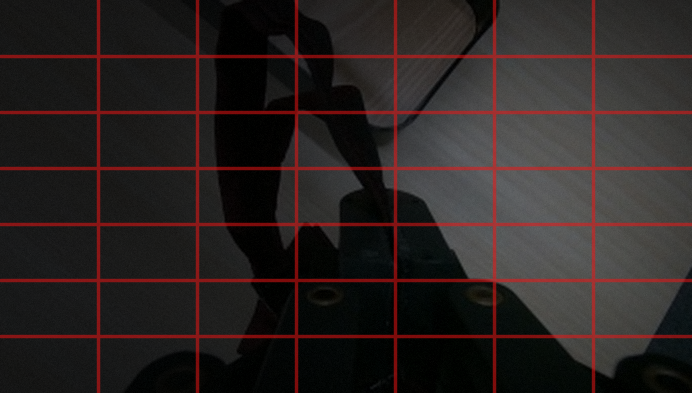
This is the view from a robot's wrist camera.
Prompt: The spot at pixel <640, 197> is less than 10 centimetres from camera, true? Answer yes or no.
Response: no

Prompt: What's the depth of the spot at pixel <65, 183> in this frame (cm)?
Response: 20.1

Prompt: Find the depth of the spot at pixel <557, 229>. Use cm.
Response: 22.9

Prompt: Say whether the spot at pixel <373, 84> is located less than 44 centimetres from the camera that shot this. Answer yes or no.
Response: yes

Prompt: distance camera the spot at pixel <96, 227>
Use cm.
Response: 19.9

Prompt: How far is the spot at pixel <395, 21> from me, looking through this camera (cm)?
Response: 22.9

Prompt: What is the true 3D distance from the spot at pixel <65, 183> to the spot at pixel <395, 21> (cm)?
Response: 18.0

